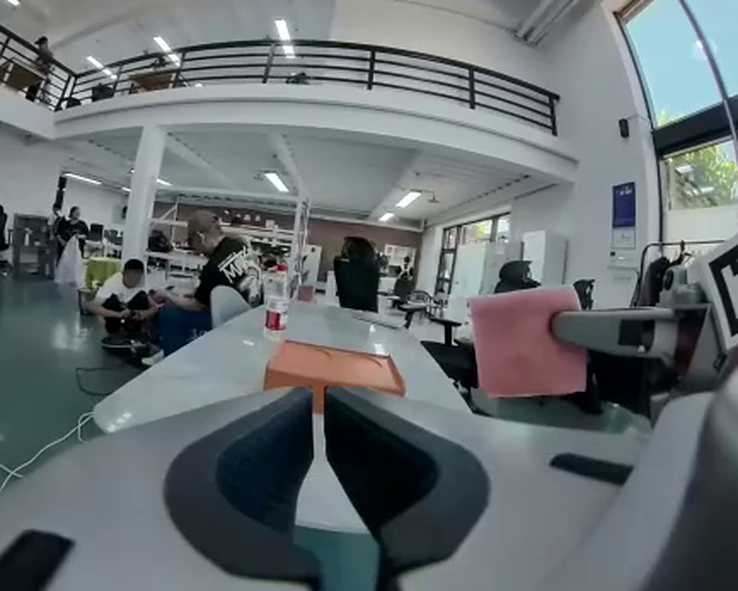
<question>Not the pixel distance, the real one: how far is the spot at (336, 312) from the spot at (374, 223)? (in m) Leave out the unit.</question>
<answer>5.09</answer>
<question>the depth at the spot at (374, 223)? (in m) Leave out the unit.</question>
<answer>6.02</answer>
<question>how far away is the spot at (94, 278) from the camera in this shot
(in m) Leave out the unit.</question>
<answer>2.69</answer>
<question>How much distance separates the camera from the spot at (261, 57)? (in m) Leave out the unit.</question>
<answer>2.28</answer>
<question>How far back from the lens is the spot at (375, 263)? (in m) Leave out the unit.</question>
<answer>1.64</answer>
